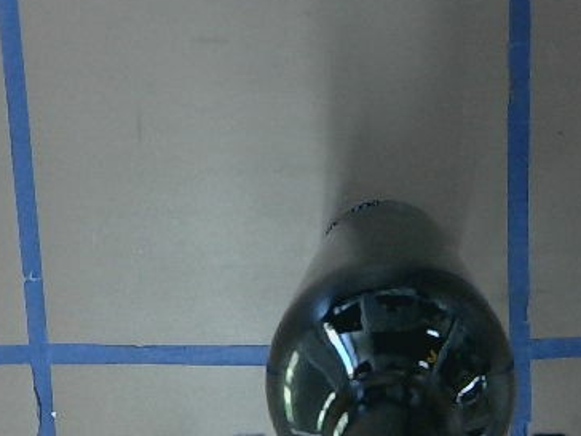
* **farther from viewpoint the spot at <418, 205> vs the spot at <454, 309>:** The spot at <418, 205>
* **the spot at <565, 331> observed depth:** 35.8 centimetres
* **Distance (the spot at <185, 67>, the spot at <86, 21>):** 5.2 centimetres
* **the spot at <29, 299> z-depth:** 38.5 centimetres
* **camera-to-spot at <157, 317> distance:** 37.9 centimetres
